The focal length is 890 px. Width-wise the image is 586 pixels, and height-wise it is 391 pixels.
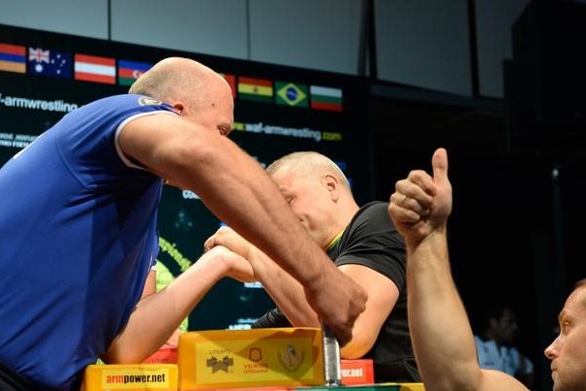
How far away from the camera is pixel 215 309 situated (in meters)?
4.85

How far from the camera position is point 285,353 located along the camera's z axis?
1.54 m

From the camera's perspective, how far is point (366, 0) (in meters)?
6.04

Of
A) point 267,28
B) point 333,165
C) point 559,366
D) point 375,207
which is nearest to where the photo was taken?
point 559,366

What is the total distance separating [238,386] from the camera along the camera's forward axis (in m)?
1.50

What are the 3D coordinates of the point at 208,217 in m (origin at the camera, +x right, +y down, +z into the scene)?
(-0.46, 0.12, 4.89)

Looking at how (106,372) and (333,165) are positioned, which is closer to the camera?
(106,372)

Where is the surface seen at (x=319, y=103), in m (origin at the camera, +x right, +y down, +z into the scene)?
(0.16, -0.55, 5.37)

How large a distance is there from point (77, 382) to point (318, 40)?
4.57 meters

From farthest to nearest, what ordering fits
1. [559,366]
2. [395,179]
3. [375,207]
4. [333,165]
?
[395,179]
[333,165]
[375,207]
[559,366]

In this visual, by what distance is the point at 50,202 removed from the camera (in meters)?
1.52

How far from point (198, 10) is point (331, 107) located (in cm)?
103

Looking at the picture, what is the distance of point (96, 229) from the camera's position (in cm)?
153

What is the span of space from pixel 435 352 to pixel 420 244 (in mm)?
194

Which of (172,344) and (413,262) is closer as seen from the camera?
(413,262)

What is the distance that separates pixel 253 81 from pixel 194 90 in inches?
132

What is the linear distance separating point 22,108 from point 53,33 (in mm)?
439

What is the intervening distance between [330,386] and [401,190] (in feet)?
1.18

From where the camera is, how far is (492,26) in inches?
265

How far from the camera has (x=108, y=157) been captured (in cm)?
153

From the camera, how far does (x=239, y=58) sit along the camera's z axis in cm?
540

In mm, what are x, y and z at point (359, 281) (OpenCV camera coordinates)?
(156, 201, 2079)

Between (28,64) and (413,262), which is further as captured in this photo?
(28,64)
